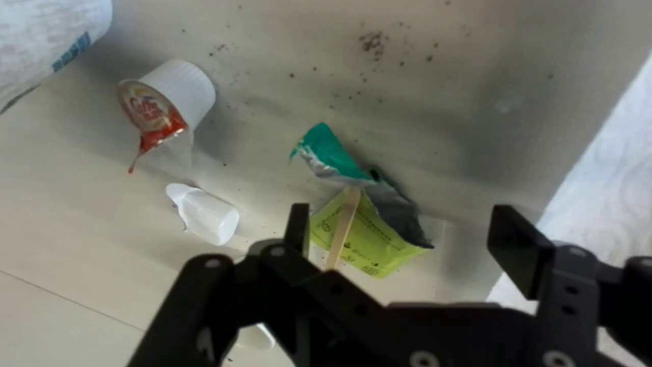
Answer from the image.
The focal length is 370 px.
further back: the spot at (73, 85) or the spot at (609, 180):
the spot at (73, 85)
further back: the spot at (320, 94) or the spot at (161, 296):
the spot at (161, 296)
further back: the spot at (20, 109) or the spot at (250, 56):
the spot at (20, 109)
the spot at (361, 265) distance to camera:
22 cm
